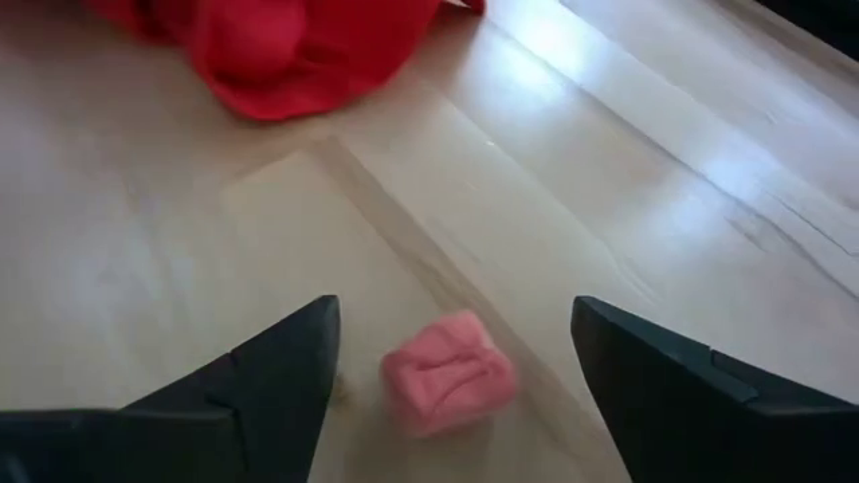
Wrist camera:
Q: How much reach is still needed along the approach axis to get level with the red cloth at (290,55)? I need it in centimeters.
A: 6.4 cm.
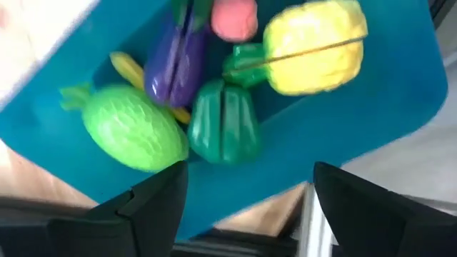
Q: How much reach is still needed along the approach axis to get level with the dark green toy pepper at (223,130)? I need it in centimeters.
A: 4.3 cm.
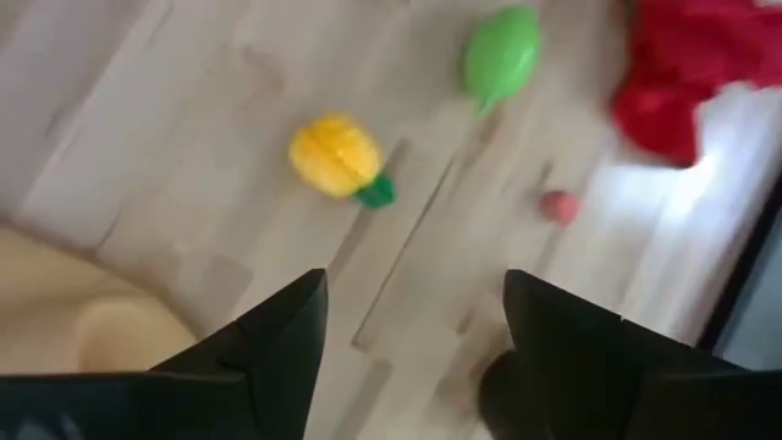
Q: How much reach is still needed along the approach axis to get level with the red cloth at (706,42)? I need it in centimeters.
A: 24.0 cm.
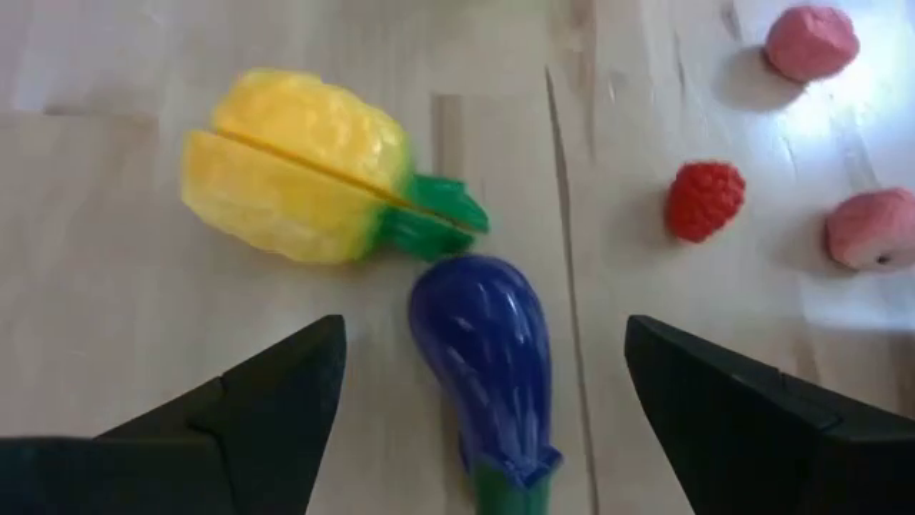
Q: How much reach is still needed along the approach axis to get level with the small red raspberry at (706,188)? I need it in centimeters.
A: 5.2 cm.
